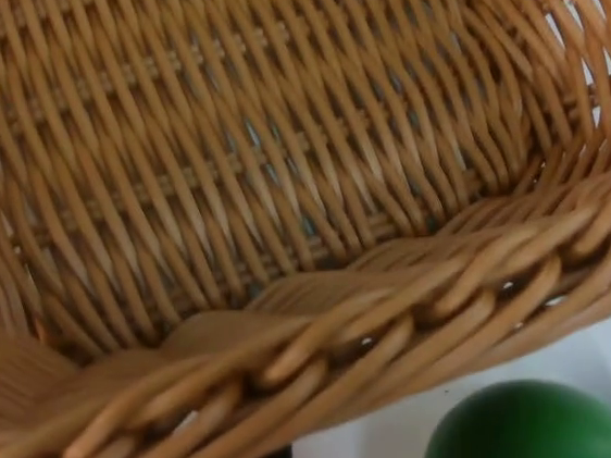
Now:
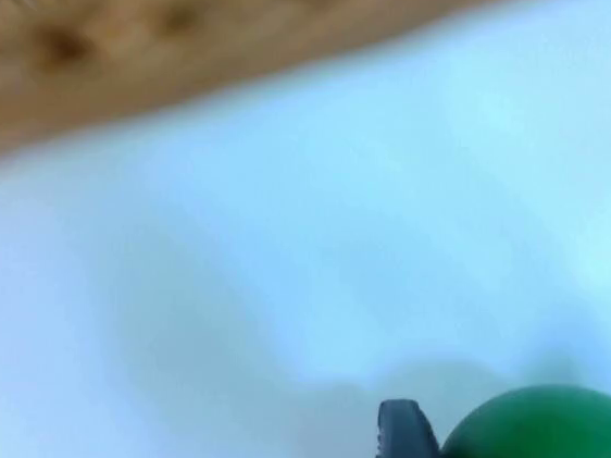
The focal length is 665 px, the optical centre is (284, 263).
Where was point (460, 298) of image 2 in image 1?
out of view
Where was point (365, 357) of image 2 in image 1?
out of view
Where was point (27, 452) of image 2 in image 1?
out of view
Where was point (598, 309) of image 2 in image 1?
out of view
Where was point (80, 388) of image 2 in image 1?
out of view
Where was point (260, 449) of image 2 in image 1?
out of view
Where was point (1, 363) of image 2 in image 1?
out of view
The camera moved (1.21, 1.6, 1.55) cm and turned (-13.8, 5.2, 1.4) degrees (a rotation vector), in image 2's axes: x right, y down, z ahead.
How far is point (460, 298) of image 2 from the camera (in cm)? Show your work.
In image 1: out of view, so can't triangulate
Depth by eye ≈ 14.4 cm
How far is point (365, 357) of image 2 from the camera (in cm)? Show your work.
In image 1: out of view, so can't triangulate
Depth by eye ≈ 14.0 cm
